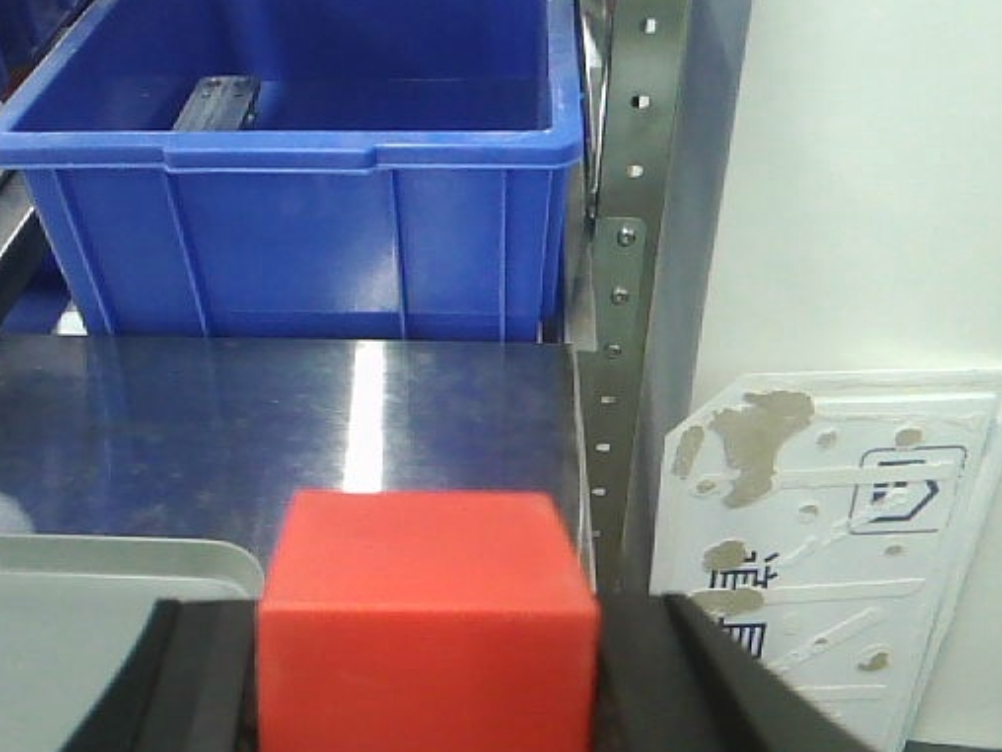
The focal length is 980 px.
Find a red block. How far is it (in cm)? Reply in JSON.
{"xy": [430, 620], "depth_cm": 9.1}
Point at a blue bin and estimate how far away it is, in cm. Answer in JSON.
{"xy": [387, 204], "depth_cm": 57.9}
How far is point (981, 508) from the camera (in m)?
0.938
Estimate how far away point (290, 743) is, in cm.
9.5
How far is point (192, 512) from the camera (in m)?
0.504
